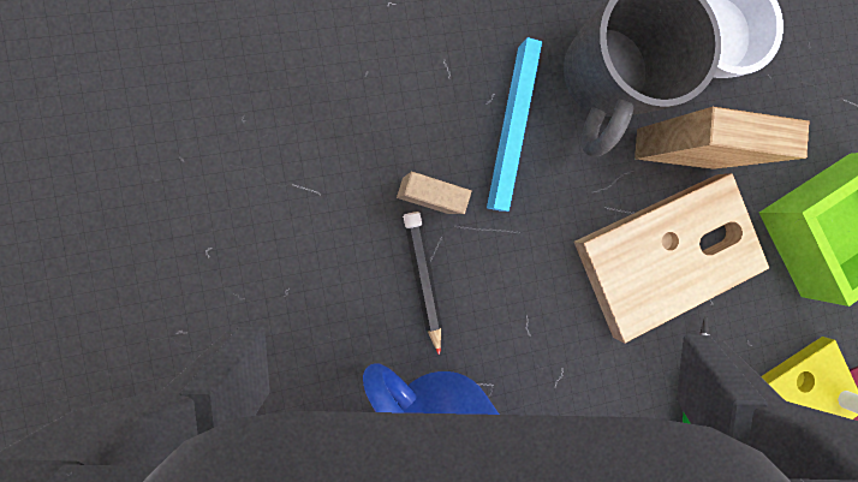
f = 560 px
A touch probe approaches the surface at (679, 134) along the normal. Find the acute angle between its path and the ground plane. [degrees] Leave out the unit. 0
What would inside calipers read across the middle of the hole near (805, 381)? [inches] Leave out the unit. 0.6
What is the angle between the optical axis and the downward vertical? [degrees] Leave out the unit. 8
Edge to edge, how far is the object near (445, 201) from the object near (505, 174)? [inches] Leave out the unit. 0.9
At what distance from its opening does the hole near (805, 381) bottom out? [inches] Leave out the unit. 0.4
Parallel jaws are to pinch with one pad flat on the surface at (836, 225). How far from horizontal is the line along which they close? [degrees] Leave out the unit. 90
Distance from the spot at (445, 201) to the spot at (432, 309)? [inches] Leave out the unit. 3.2
